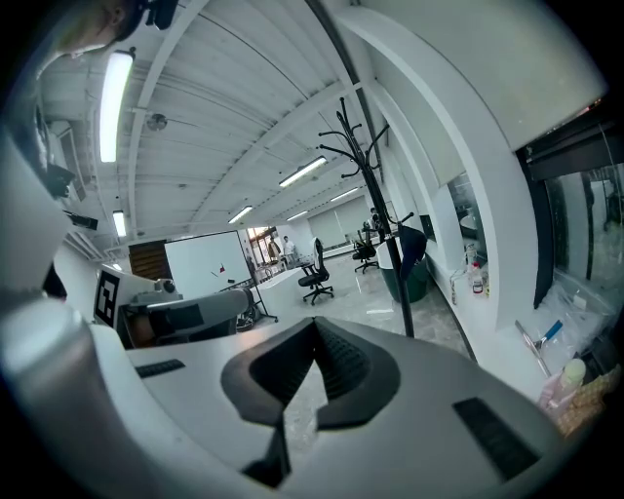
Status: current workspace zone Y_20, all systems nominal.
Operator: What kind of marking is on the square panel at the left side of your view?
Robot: A black-and-white square marker pattern
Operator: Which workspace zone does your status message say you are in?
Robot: My status message says I am in workspace zone Y_20.
Operator: Depth to the point at (411, 245), please. In m, please. Digits only.
Robot: 0.61
Operator: What's the z-distance of the spot at (291, 179) from the camera, in m? Digits only.
Robot: 3.10
Operator: Depth reading at the spot at (198, 153), in m? Digits only.
Robot: 1.73
Operator: Quick check: how far is the spot at (390, 308) from the point at (411, 245), in m? Digits only.
Robot: 1.40
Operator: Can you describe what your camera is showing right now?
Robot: My wide-angle camera shows a bright office-like room beyond my black gripper fingers, with a coat rack, office chairs, a whiteboard and a windowsill holding various items.
